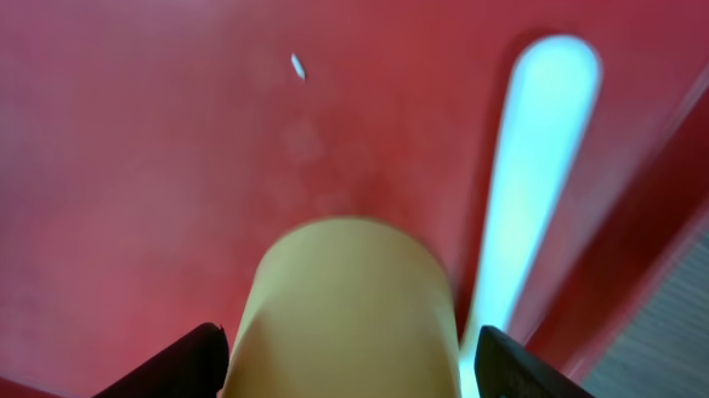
Q: Looking at this photo, is point x=610, y=152 or point x=60, y=234 farther from where the picture was taken?
[a] point x=610, y=152 [b] point x=60, y=234
A: [b]
Q: Judging from the image, how far is point x=60, y=234 from point x=582, y=261?
[a] 3.9in [b] 7.5in
A: [b]
Q: From the camera, how far is point x=559, y=58?
[a] 4.3in [b] 7.8in
A: [a]
Q: Looking at this photo, what's the depth of point x=582, y=261?
[a] 5.3in [b] 3.0in [c] 9.3in
A: [a]
Q: camera to point x=364, y=202 distance pls
[a] 5.2in [b] 2.8in
A: [a]
Q: How far does point x=502, y=327 lie from the point of view of this shot?
[a] 5.7in [b] 11.8in
A: [a]
Q: What's the 3D distance point x=502, y=327 to point x=610, y=152?
[a] 4.5in [b] 1.1in [c] 2.8in [d] 1.7in
A: [c]
